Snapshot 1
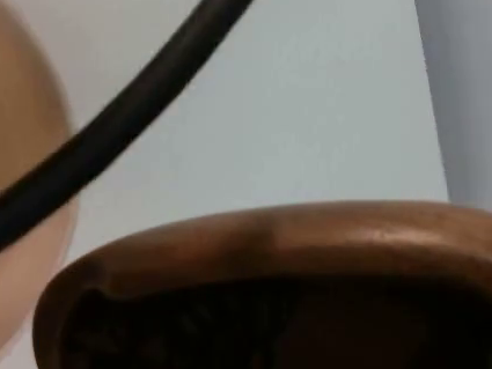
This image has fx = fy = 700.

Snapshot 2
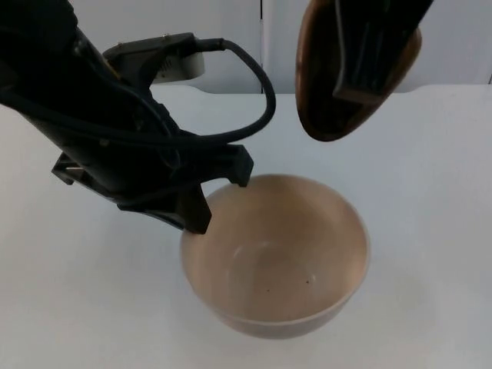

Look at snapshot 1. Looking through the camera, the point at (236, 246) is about eleven centimetres away.
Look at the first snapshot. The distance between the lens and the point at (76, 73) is thirty-nine centimetres.
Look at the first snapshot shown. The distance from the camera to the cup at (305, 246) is eleven centimetres.
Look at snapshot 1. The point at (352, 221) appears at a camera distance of eleven centimetres.
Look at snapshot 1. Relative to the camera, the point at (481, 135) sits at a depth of sixty-three centimetres.
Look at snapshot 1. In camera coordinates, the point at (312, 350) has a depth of twelve centimetres.
